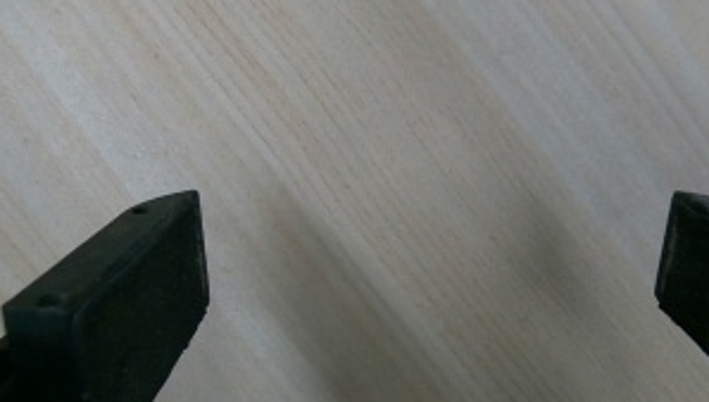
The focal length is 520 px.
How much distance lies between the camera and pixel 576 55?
118 mm

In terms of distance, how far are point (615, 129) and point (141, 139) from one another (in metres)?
0.11

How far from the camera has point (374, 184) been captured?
0.395ft

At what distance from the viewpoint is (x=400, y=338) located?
0.12 metres

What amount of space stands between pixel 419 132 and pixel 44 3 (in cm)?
9.3

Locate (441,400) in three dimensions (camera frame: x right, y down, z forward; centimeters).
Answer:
(2.0, 4.6, 12.0)

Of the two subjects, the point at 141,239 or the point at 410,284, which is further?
the point at 410,284

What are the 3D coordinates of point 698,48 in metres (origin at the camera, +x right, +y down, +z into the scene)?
(0.082, -0.036, 0.117)

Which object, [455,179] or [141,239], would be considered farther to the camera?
[455,179]

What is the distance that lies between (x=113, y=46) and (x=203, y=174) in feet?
0.12

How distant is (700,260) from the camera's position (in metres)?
0.08

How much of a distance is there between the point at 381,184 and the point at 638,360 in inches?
2.88

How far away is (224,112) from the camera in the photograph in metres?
0.12

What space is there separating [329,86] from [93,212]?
0.202 feet

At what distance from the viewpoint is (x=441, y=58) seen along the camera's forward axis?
0.392 ft

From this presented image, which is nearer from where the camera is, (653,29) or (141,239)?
(141,239)

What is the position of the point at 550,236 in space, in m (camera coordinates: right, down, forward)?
(0.046, 0.008, 0.119)

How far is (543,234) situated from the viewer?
0.12m

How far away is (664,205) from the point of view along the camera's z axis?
4.64 inches

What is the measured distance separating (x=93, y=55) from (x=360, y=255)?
78 mm

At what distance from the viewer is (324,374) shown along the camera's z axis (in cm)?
12.1
